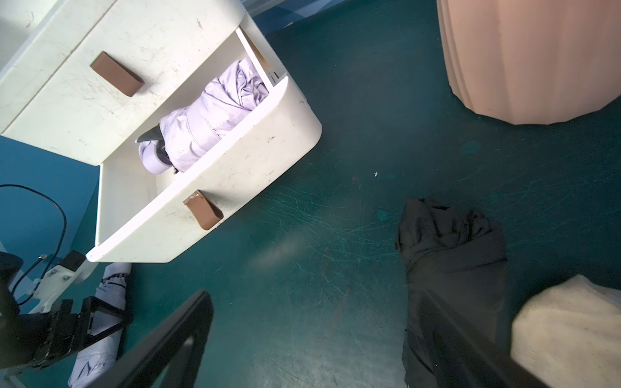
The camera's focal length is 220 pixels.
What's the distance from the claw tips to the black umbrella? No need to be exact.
Looks like 14 centimetres.
